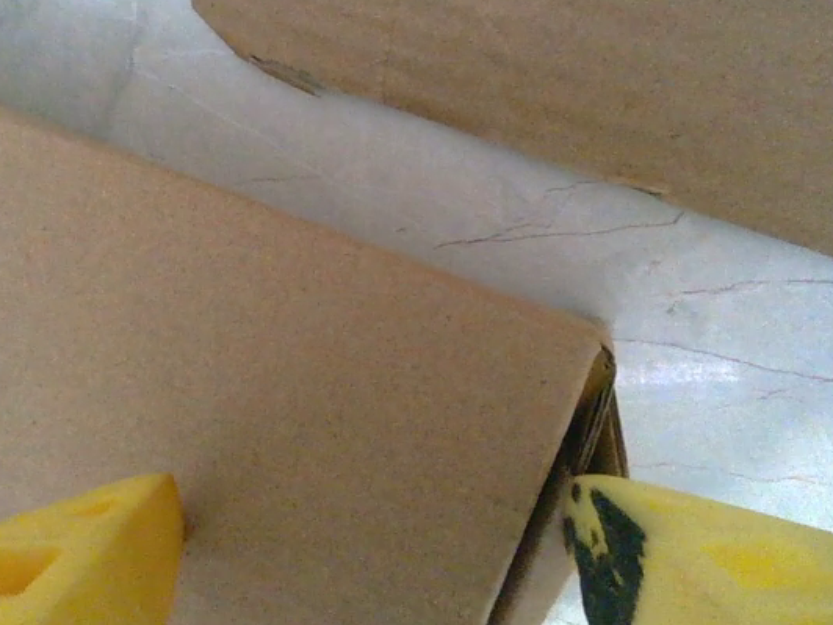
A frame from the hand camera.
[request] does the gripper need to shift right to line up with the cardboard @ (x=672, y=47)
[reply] Yes
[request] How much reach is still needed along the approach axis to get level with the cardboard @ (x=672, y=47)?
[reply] 4.4cm
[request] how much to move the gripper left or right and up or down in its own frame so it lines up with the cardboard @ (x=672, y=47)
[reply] Right by 5.1cm / up by 6.1cm
